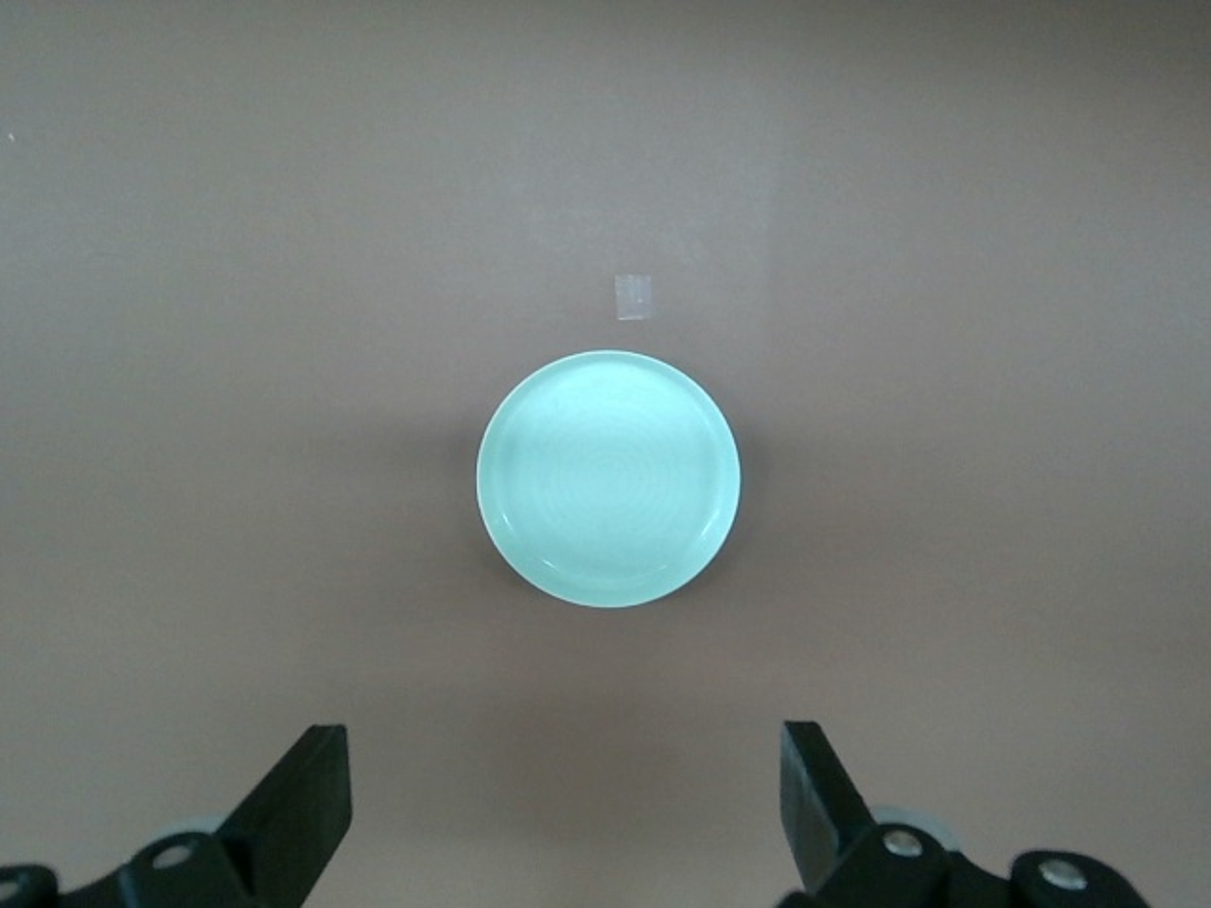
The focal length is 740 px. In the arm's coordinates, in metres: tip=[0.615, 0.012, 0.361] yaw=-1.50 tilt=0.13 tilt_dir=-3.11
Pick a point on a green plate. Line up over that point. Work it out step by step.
Green plate: at (608, 477)
Going straight down, the gripper lands at: (599, 437)
Error right in the image: about 0.006 m
Error up in the image: about -0.029 m
Image right, in the arm's axes = (cos(yaw), sin(yaw)) = (cos(-1.50), sin(-1.50)) = (0.071, -0.997)
Image up, in the arm's axes = (-sin(yaw), cos(yaw)) = (0.997, 0.071)
Move = error right * image right + error up * image up = 0.006 * (0.071, -0.997) + (-0.029) * (0.997, 0.071) = (-0.028, -0.008) m
New position = tip + move = (0.615, 0.012) + (-0.028, -0.008) = (0.587, 0.004) m
Distance to move = sqrt((-0.028)^2 + (-0.008)^2) = 0.029 m
Already lined up (within 0.02 m)? 0.029 >= 0.02, so no
